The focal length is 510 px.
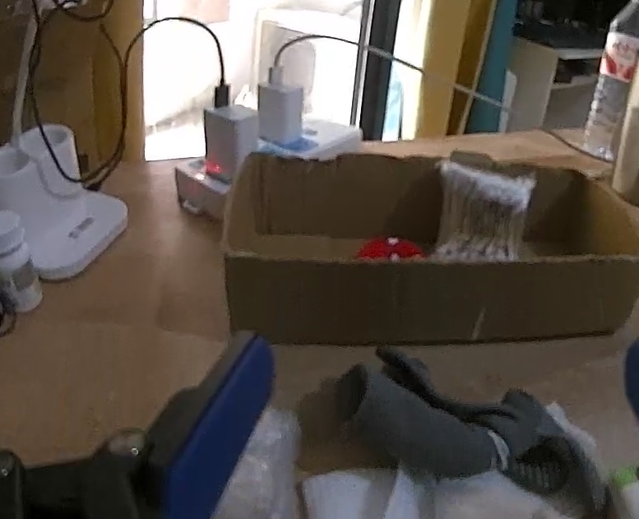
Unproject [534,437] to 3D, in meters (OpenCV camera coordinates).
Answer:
(0.097, 0.087, 0.212)

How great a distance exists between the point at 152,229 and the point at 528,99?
118.5 centimetres

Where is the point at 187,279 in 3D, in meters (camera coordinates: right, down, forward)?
(-0.093, 0.015, 0.345)

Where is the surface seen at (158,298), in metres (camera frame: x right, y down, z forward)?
(-0.109, 0.027, 0.326)

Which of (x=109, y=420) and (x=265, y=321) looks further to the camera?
(x=265, y=321)

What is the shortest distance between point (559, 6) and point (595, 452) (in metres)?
1.854

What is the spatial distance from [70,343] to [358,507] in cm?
19.8

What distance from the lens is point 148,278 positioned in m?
0.342

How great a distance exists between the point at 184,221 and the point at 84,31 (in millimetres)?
182

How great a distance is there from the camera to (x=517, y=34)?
1.190 metres

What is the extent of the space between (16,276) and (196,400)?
26.0cm

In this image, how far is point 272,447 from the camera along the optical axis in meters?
0.207

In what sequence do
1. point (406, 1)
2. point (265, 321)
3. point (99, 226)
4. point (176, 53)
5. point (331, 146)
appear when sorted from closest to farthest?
1. point (265, 321)
2. point (99, 226)
3. point (331, 146)
4. point (406, 1)
5. point (176, 53)

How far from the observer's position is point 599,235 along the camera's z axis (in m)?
0.330

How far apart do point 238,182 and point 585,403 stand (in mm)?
251

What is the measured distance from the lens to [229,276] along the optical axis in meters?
0.261

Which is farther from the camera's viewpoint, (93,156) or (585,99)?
(585,99)

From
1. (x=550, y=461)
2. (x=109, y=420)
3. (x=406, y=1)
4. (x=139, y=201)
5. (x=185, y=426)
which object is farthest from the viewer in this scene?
(x=406, y=1)

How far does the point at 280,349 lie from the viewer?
29.5cm

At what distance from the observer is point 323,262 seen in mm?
250

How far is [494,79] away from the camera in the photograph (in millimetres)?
1158

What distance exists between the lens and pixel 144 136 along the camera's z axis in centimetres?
57.3

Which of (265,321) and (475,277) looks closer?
(475,277)
